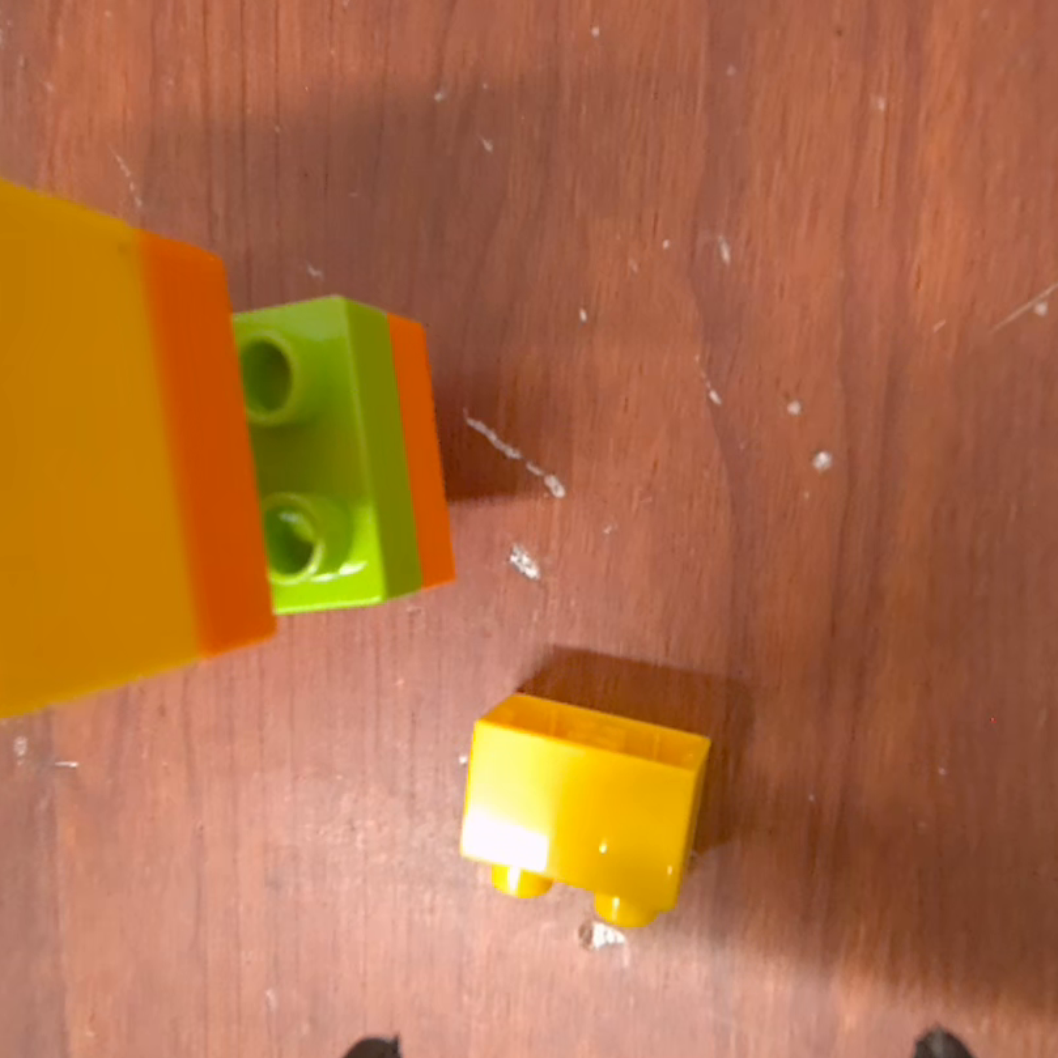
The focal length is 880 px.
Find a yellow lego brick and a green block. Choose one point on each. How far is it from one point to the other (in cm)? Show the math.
Yellow lego brick: pixel (586, 787), depth ~ 11.7 cm
Green block: pixel (315, 347), depth ~ 9.3 cm
Difference in the image plane ~ 5.5 cm
Depth difference = 11.7 - 9.3 = 2.4 cm
Distance = sqrt(difference in the image plane**2 + depth difference**2) = sqrt(5.5**2 + 2.4**2) = 6.0 cm
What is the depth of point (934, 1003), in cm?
12.6
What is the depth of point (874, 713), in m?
0.122
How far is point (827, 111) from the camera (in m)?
0.115
